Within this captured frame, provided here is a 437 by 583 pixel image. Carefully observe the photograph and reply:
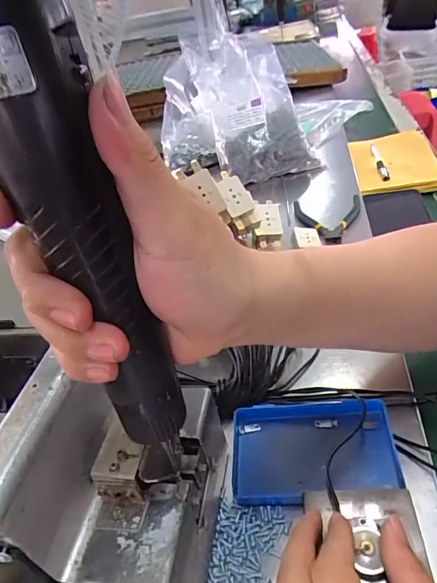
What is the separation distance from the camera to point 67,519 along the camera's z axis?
0.709ft

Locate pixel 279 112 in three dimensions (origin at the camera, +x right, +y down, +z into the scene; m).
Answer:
(0.104, -0.306, 0.724)

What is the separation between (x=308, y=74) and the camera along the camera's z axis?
105.4cm

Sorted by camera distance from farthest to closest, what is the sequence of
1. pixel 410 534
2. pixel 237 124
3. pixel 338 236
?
1. pixel 237 124
2. pixel 338 236
3. pixel 410 534

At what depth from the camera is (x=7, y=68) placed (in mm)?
119

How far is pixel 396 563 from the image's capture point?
8.29 inches

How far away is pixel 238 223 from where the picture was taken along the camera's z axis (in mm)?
393

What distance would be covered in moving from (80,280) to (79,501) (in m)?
0.135

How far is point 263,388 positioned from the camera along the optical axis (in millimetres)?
360

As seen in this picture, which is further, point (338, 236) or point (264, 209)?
point (338, 236)

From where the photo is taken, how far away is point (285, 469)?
0.307 metres

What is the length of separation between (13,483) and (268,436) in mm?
198

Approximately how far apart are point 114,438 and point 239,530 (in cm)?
11.5

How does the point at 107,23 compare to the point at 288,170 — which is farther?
the point at 107,23

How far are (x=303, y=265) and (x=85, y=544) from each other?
182 mm

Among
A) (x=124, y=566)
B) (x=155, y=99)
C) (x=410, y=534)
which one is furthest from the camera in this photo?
(x=155, y=99)

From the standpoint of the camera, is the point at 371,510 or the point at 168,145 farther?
the point at 168,145

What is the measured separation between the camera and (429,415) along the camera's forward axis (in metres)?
0.342

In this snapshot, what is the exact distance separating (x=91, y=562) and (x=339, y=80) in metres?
1.165

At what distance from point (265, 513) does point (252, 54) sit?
2.401ft

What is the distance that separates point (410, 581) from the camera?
0.664 ft

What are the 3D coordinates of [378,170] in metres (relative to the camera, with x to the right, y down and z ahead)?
(0.257, -0.195, 0.682)

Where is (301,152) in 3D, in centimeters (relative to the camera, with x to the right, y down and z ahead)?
(13.8, -23.2, 70.7)
